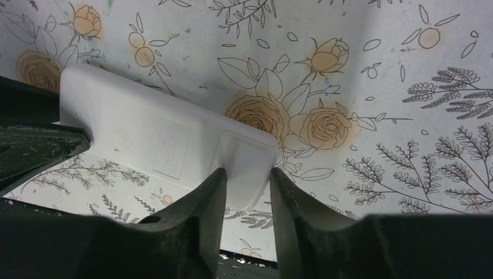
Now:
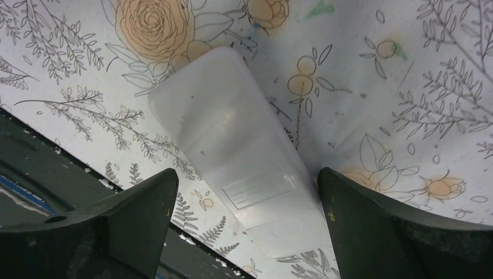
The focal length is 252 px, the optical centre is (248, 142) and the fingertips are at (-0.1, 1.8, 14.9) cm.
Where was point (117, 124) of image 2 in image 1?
[74, 169]
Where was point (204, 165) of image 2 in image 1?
[125, 159]
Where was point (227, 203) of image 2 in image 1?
[167, 180]
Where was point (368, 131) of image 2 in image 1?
[217, 54]
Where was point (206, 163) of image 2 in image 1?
[125, 156]
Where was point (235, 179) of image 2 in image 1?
[152, 154]
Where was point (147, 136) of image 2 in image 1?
[94, 166]
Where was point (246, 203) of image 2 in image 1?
[179, 168]
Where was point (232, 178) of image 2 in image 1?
[149, 154]
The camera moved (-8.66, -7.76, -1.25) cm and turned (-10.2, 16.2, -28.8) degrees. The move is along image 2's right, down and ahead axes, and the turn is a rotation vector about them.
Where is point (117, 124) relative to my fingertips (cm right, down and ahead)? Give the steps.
Match in image 1: (74, 169)
Lens distortion: small
Corrected for the turn = (74, 169) rotated by (10.2, -16.2, 28.8) degrees = (-42, -12)
Shift in x = -42 − 117 = -159 px
Pixels from centre = -42 − 248 = -290 px
Depth = (focal length × move right − pixels from centre × move ahead) / shift = (252 × (-8.66) − (-290) × (-1.25)) / (-159) = (-2182.32 − 362.5) / (-159) = -2544.82 / (-159) = 16.0 cm
Right of the camera = (x − centre x) × depth / focal length = (117 − 248) × 16.0 / 252 = -8.3 cm
Down from the camera = (y − centre y) × depth / focal length = (124 − 142) × 16.0 / 252 = -1.1 cm
Offset = (right, down, depth) − fingertips = (-8.3, -1.1, 16.0) − (-0.1, 1.8, 14.9) = (-8.2, -2.9, 1.1) cm
Is that point where the fingertips would close? no
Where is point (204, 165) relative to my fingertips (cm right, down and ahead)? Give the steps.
Match in image 1: (125, 159)
Lens distortion: small
Corrected for the turn = (125, 159) rotated by (10.2, -16.2, 28.8) degrees = (39, 17)
Shift in x = 39 − 204 = -165 px
Pixels from centre = 39 − 248 = -209 px
Depth = (focal length × move right − pixels from centre × move ahead) / shift = (252 × (-8.66) − (-209) × (-1.25)) / (-165) = (-2182.32 − 261.25) / (-165) = -2443.57 / (-165) = 14.8 cm
Right of the camera = (x − centre x) × depth / focal length = (204 − 248) × 14.8 / 252 = -2.6 cm
Down from the camera = (y − centre y) × depth / focal length = (165 − 142) × 14.8 / 252 = 1.4 cm
Offset = (right, down, depth) − fingertips = (-2.6, 1.4, 14.8) − (-0.1, 1.8, 14.9) = (-2.5, -0.4, -0.1) cm
Is that point where the fingertips would close? maybe
